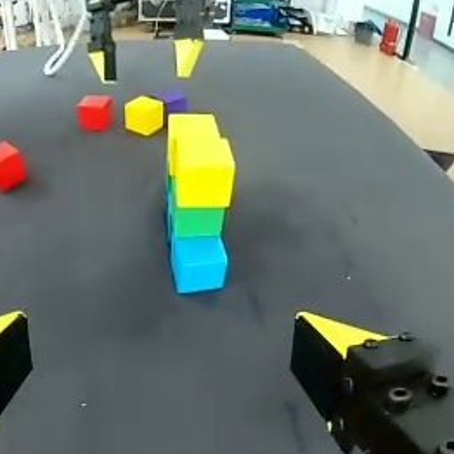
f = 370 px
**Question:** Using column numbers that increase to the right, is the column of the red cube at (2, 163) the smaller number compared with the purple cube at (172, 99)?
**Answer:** yes

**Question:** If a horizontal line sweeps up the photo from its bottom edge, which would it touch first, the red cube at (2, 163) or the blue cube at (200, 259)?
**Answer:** the blue cube

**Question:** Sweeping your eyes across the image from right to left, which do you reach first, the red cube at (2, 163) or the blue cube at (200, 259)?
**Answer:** the blue cube

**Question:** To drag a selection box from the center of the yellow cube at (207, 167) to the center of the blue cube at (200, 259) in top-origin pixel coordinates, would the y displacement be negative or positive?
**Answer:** positive

